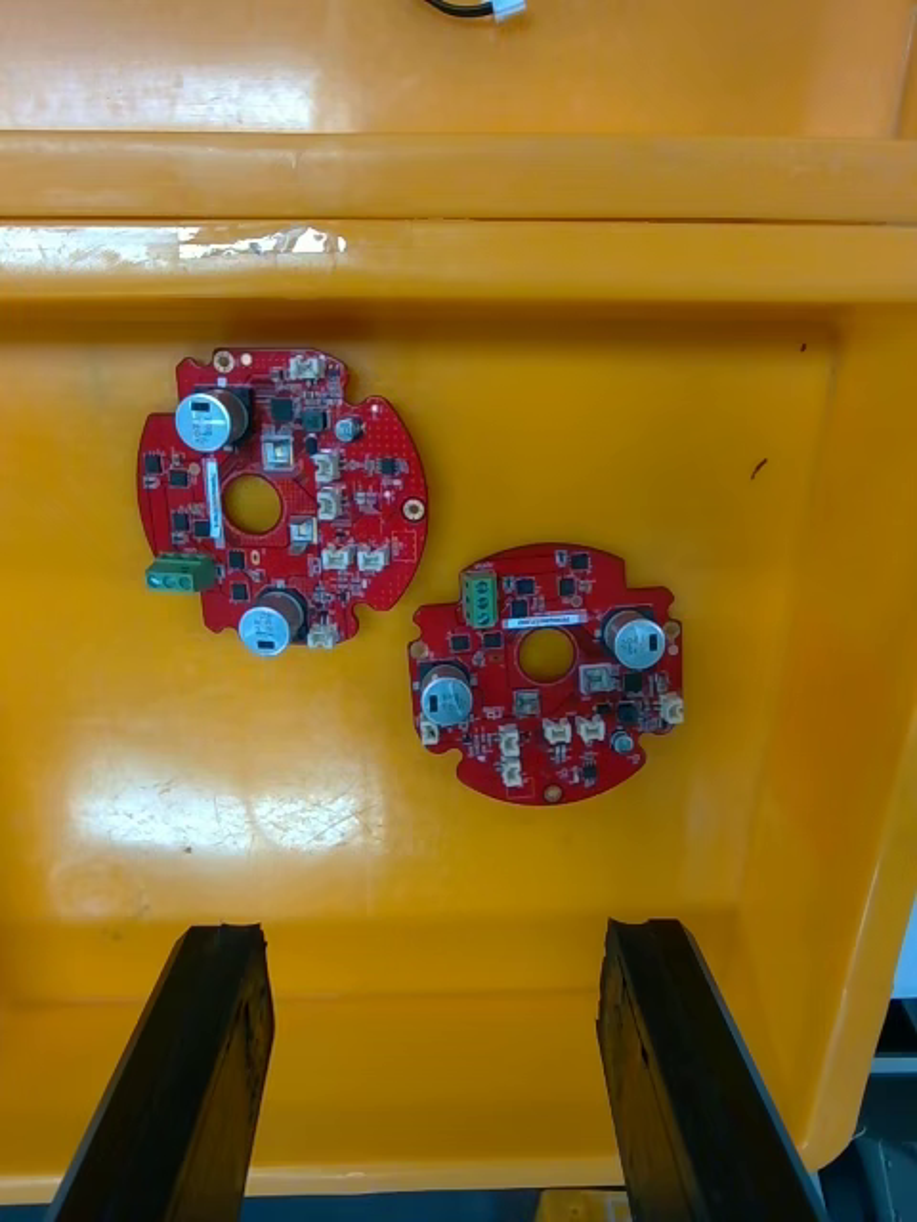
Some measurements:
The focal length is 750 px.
Q: If a gripper is opened to exactly fit the round red circuit board at pixel x=625, y=663 and then used on the capacitor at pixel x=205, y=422, would the opening be too narrow or too wide?
1: too wide
2: too narrow
A: 1
Q: If the camera had to face the yellow bin at pixel x=698, y=302 squarely, which way would it rotate, left or right?
1: right
2: left
A: 1
Q: Which of the capacitor or the round red circuit board at pixel x=625, y=663 would be the wrong answer to 'which is bigger in real life?'
1: the capacitor
2: the round red circuit board
A: 1
